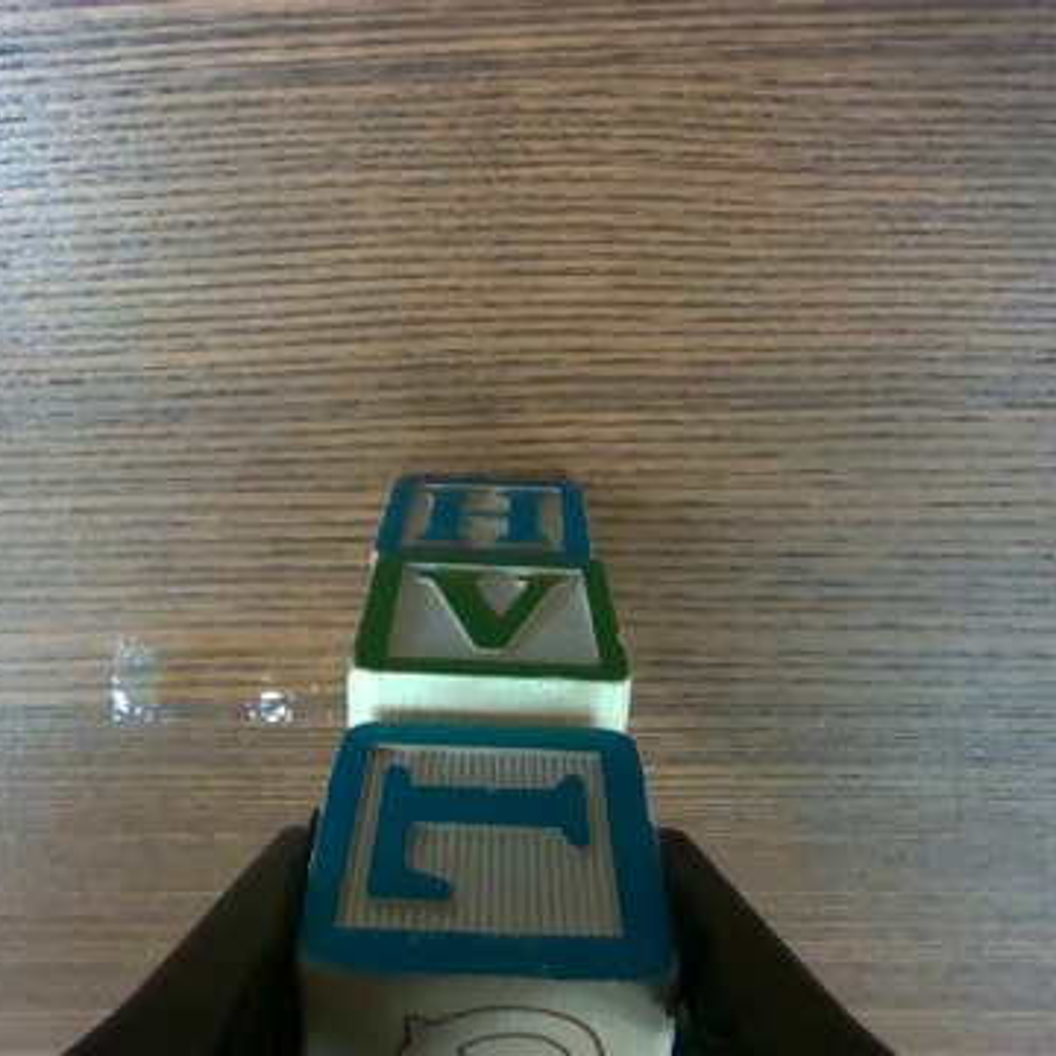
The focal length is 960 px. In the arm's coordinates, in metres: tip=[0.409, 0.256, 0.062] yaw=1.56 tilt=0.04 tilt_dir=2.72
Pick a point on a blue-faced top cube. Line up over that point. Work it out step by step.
Blue-faced top cube: pixel (453, 514)
Spot straight below the gripper: (482, 570)
Error right in the picture: about -0.005 m
Error up in the picture: about 0.017 m
Picture right, in the arm's axes = (cos(yaw), sin(yaw)) = (cos(1.56), sin(1.56)) = (0.011, 1.000)
Picture up, in the arm's axes = (-sin(yaw), cos(yaw)) = (-1.000, 0.011)
Move = error right * picture right + error up * picture up = -0.005 * (0.011, 1.000) + 0.017 * (-1.000, 0.011) = (-0.017, -0.005) m
Goal = tip + move = (0.409, 0.256) + (-0.017, -0.005) = (0.392, 0.251) m
Distance to move = sqrt((-0.017)^2 + (-0.005)^2) = 0.018 m
Lined up to begin with (within 0.02 m)? 0.018 < 0.02, so yes
